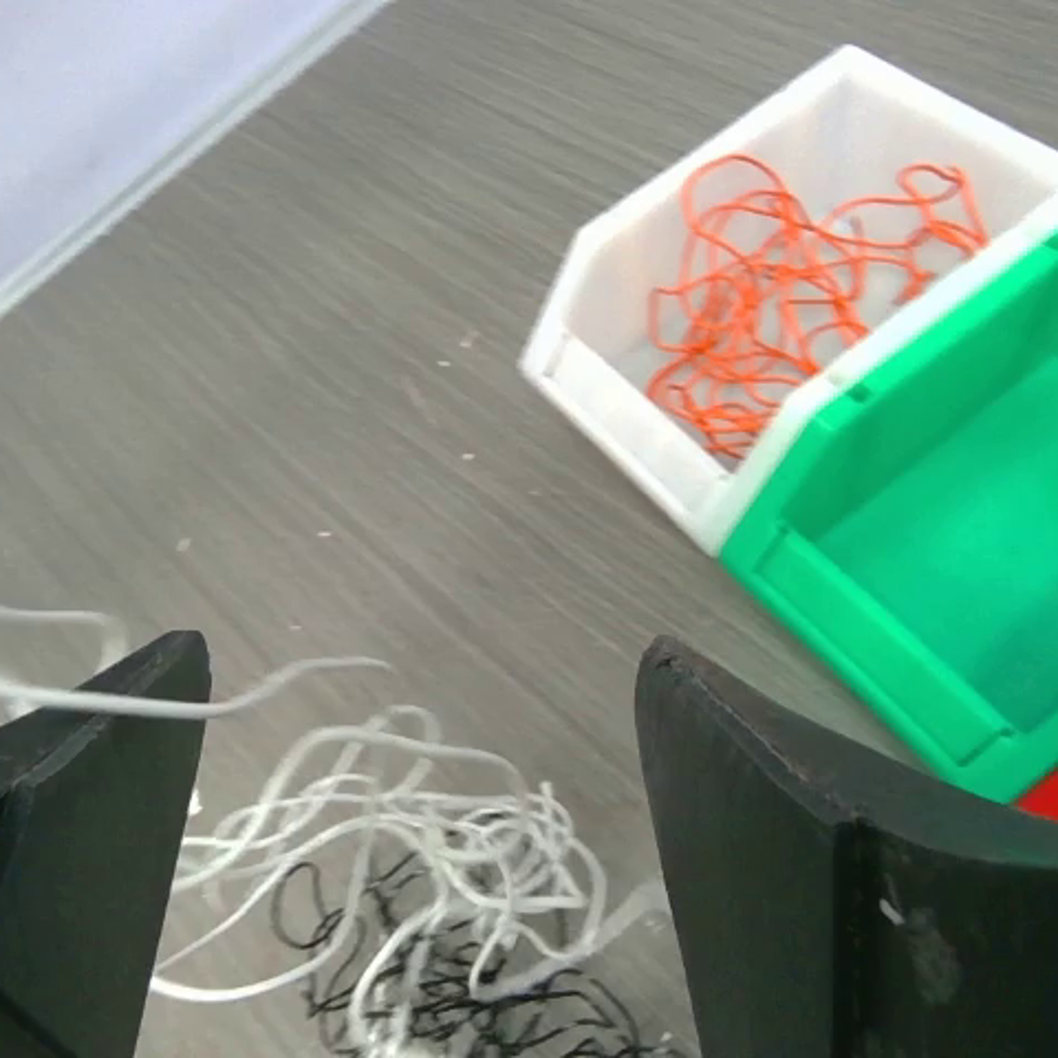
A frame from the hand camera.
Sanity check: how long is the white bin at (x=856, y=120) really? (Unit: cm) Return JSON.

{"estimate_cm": 18.6}

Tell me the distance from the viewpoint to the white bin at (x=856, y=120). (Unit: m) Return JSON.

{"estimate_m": 0.386}

